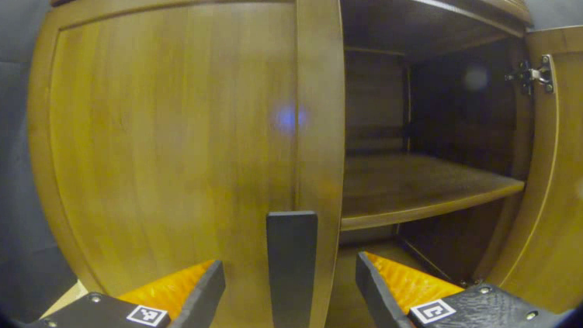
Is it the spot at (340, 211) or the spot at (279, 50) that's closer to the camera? The spot at (279, 50).
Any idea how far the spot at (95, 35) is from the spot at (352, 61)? Approximately 52 cm.
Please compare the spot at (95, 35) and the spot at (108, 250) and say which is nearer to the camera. The spot at (95, 35).
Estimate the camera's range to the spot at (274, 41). Approximately 15 cm.
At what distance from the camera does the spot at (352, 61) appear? Approximately 52 cm.
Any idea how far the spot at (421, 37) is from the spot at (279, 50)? Approximately 27 cm.
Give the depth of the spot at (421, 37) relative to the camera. Approximately 28 cm.
